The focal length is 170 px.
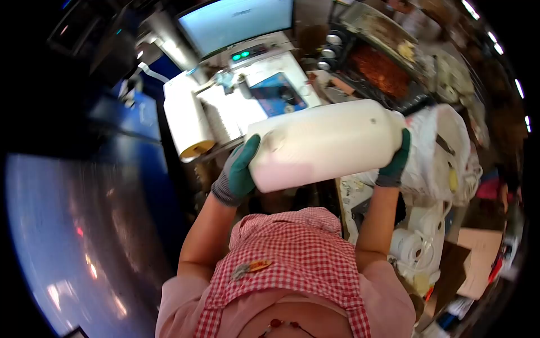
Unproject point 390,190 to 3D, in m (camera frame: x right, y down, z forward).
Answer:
(0.289, 0.035, 0.342)

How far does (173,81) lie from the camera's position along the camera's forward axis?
85.8 centimetres

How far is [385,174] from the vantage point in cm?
34.7

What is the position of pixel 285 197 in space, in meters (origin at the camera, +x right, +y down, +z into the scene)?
(0.127, 0.183, 1.448)

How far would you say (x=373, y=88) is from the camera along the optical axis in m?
0.600

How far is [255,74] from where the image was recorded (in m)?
0.845

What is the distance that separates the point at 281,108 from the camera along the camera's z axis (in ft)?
2.698

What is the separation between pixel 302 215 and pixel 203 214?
1.030ft

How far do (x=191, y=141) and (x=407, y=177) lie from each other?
837 mm

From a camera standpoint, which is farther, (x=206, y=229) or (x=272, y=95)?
(x=272, y=95)

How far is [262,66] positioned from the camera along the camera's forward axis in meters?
0.840

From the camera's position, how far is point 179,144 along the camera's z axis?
2.055 feet

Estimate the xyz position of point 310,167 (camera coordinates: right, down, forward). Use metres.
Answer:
(0.075, -0.015, 0.317)

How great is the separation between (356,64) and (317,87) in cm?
34.9

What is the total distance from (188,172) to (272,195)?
87.0cm

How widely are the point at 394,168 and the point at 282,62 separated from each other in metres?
0.830

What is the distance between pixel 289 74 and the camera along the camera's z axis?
2.705 ft

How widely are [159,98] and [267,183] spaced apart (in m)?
0.928

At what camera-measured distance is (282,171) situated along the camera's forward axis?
12.67 inches
